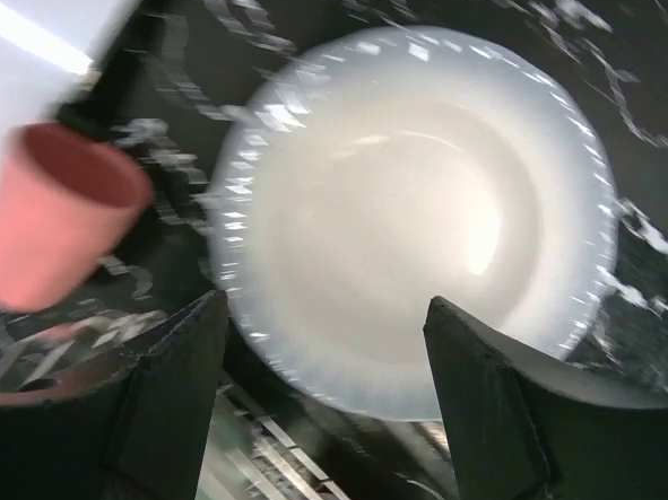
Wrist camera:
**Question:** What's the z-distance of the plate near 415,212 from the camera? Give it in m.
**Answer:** 0.260

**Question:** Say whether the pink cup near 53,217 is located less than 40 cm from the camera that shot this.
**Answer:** Yes

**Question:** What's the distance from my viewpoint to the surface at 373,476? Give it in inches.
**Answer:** 12.0

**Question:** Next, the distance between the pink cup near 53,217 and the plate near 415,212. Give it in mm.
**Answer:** 202

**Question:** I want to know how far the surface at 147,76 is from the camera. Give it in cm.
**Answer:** 28.8

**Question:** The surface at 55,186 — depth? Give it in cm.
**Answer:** 23.0

